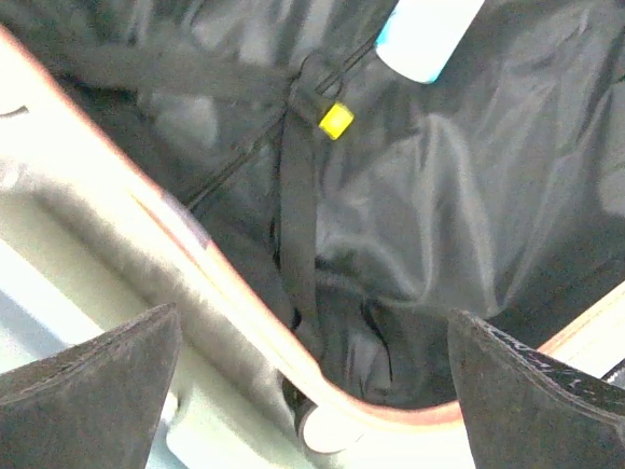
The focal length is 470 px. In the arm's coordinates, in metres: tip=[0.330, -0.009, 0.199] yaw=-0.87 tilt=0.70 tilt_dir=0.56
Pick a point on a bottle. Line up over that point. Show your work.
Bottle: pixel (425, 27)
Going straight down, the gripper lands at: (294, 243)
Gap right in the picture ≈ 0.076 m
Gap up in the picture ≈ 0.129 m
Picture right, in the arm's axes = (cos(yaw), sin(yaw)) = (cos(-0.87), sin(-0.87)) = (0.645, -0.764)
Picture up, in the arm's axes = (-sin(yaw), cos(yaw)) = (0.764, 0.645)
Move = gap right × picture right + gap up × picture up = 0.076 × (0.645, -0.764) + 0.129 × (0.764, 0.645) = (0.148, 0.025) m
Goal = tip + move = (0.330, -0.009) + (0.148, 0.025) = (0.478, 0.016) m
Length of the move = √(0.148² + 0.025²) = 0.150 m
Lined up before the move (within 0.02 m)? 0.150 ≥ 0.02, so no
